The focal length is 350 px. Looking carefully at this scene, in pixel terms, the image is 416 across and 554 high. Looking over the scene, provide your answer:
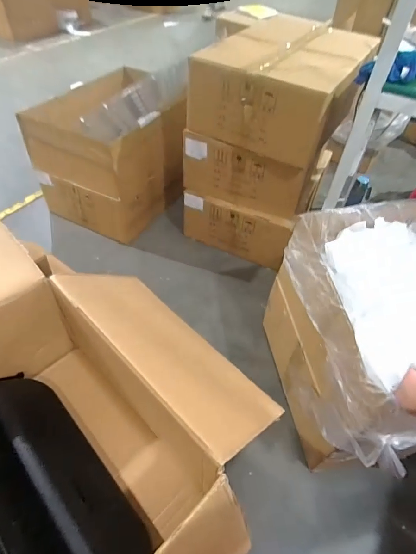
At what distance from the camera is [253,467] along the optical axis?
1.01 m

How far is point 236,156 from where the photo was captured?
1284 mm

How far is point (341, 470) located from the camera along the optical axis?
1002 mm

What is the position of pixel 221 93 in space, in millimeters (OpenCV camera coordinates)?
(42, -589, 1123)

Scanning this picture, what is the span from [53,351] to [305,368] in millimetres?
653

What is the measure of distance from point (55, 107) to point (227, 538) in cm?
142.1

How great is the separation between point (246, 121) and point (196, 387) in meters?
0.90

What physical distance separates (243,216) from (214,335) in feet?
1.61

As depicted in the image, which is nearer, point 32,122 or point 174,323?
point 174,323

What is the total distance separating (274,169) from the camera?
49.48 inches

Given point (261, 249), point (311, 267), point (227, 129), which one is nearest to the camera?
point (311, 267)

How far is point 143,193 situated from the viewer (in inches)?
61.18

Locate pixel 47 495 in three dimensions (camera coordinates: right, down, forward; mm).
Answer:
(-280, 380, 609)

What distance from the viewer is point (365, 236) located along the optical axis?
937 millimetres

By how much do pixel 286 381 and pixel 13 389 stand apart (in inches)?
30.36

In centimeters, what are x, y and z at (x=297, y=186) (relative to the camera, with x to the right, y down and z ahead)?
(32.8, -33.3, 128.1)

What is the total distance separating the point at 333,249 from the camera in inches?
37.25

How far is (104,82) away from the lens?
1.50m

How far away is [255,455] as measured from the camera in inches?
41.78

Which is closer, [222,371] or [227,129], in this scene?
[222,371]

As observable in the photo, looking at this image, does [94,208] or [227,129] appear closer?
[227,129]

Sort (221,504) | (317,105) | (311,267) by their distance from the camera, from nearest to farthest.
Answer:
(221,504)
(311,267)
(317,105)

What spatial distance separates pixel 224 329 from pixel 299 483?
1.810 feet
